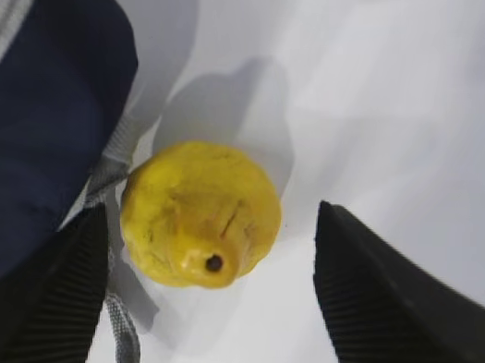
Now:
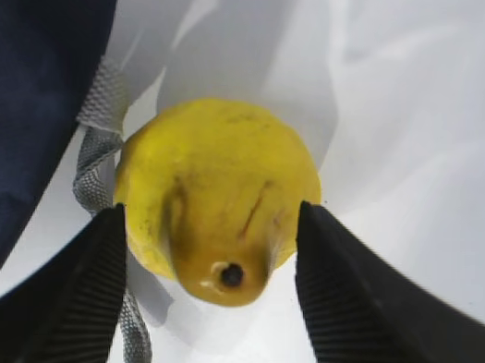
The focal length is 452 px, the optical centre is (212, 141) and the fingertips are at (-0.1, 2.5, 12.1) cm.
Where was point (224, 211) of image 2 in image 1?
[208, 219]
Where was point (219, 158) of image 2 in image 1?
[205, 184]
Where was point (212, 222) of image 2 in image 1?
[199, 227]
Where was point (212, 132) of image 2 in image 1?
[199, 165]
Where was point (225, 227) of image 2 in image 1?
[209, 231]
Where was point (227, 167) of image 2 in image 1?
[211, 190]
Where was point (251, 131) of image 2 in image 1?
[229, 165]
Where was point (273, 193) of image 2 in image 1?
[244, 211]
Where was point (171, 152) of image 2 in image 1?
[168, 180]
